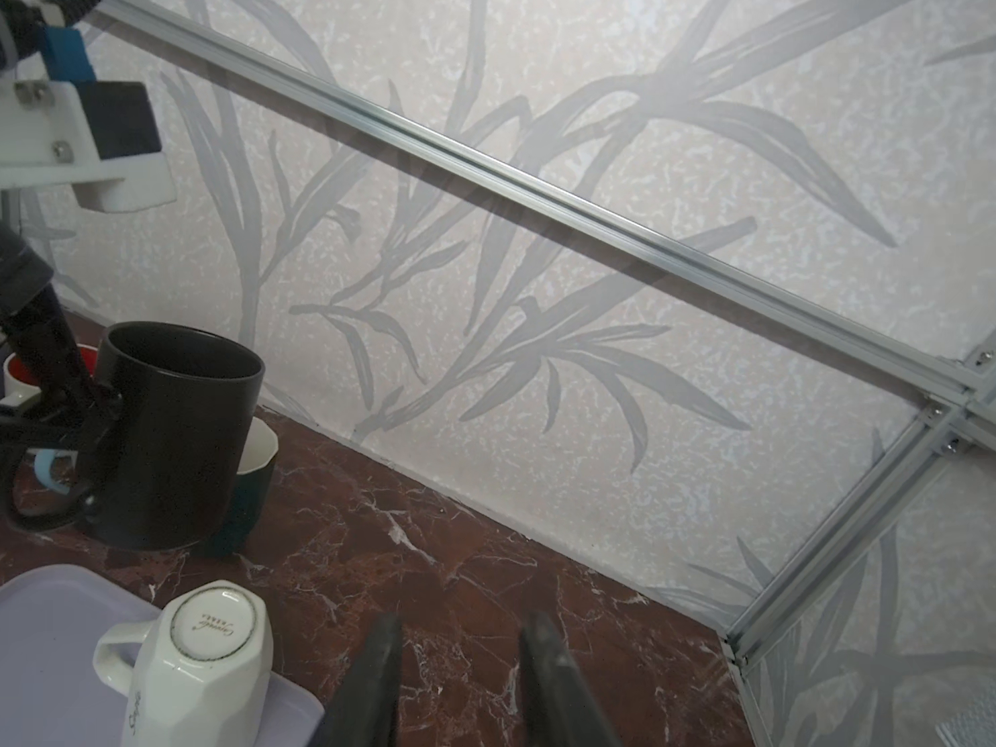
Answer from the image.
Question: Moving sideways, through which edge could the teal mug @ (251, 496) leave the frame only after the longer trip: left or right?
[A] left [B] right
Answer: B

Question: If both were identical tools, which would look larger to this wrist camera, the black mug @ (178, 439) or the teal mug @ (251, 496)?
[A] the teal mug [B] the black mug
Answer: B

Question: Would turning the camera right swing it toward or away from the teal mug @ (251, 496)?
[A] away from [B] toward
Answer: A

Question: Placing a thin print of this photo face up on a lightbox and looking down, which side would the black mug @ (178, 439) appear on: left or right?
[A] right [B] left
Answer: B

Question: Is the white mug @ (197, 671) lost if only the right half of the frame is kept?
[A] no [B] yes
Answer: B

